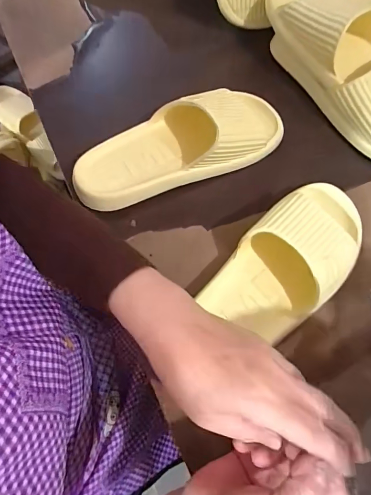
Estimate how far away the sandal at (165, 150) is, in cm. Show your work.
Endpoints: (72, 181), (277, 111)
Real span ≈ 24.1 cm
Apparent span = √((277 − 72)² + (181 − 111)²) = 217 px
Focal length ≈ 370 px
Depth = focal length × real span / apparent span = 370 × 24.1 / 217 = 41.1 cm
